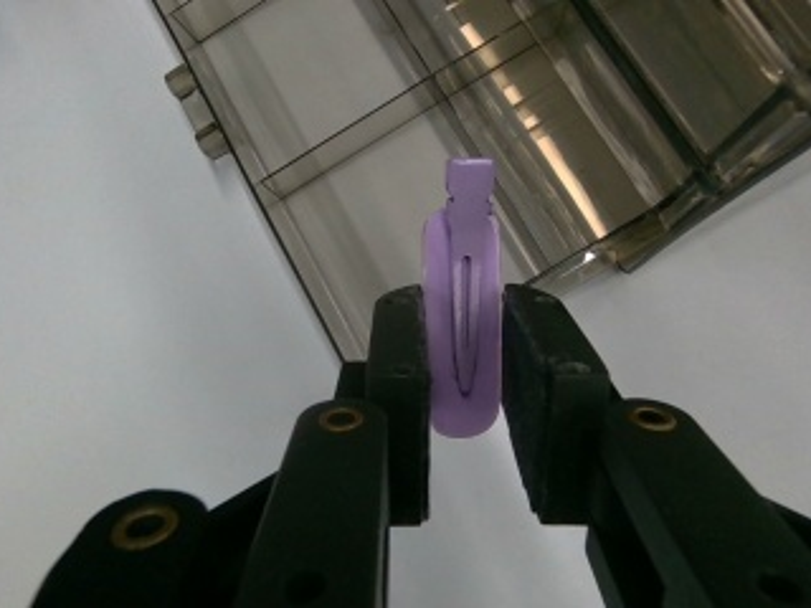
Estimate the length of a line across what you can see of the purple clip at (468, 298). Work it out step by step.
Real size ≈ 1.3 cm
Endpoints: (424, 298), (500, 298)
Apparent size = 500 − 424 = 76 px
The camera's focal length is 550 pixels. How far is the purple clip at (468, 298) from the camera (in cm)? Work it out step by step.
Depth = focal length × real size / apparent size = 550 × 1.3 / 76 = 9.4 cm
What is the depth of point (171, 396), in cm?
18.8
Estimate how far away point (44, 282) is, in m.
0.200
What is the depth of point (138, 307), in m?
0.194
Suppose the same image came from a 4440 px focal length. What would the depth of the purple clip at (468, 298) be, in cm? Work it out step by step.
Depth = focal length × real size / apparent size = 4440 × 1.3 / 76 = 75.9 cm
